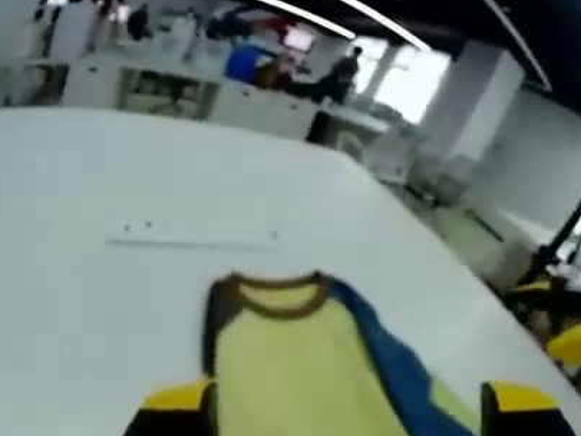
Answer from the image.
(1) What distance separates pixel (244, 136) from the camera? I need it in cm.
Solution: 90.7
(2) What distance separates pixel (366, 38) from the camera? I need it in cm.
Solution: 683.1
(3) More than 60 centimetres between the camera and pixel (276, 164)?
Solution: yes
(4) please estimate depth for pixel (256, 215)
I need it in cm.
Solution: 52.1
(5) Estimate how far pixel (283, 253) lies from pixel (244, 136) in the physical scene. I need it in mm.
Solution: 558
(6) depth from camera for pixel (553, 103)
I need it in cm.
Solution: 318.8
